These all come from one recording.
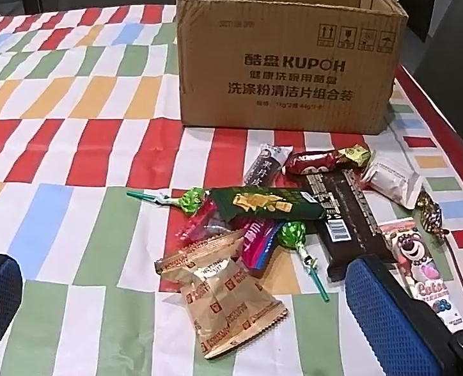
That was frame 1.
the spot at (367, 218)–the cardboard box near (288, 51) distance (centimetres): 17.5
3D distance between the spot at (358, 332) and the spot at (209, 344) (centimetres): 10.8
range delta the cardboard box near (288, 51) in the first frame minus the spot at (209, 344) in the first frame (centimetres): 11.7
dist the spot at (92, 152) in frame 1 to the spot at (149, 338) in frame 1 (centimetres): 22.2
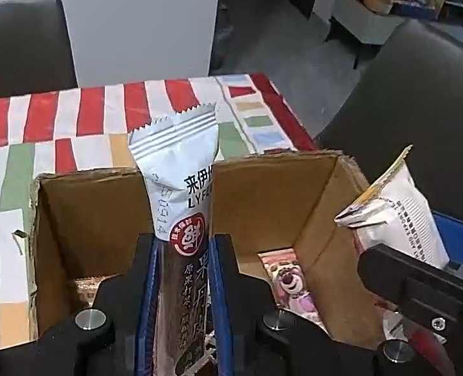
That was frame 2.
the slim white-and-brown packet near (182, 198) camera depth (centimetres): 10.6
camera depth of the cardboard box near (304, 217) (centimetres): 36.0
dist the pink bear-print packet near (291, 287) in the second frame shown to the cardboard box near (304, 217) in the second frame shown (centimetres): 6.7
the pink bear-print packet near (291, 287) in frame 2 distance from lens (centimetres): 36.2
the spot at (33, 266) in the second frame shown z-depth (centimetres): 19.5
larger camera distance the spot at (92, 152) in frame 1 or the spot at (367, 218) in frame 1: spot at (92, 152) in frame 1
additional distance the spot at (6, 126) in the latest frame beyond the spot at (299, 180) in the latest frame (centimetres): 15.5
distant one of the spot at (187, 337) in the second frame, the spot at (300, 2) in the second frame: spot at (300, 2) in the second frame
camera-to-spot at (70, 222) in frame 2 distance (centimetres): 27.5
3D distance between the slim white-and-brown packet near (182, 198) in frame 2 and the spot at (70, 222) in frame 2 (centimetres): 20.1
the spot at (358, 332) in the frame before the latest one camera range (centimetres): 26.5
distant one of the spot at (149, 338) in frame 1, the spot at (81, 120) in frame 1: spot at (81, 120) in frame 1
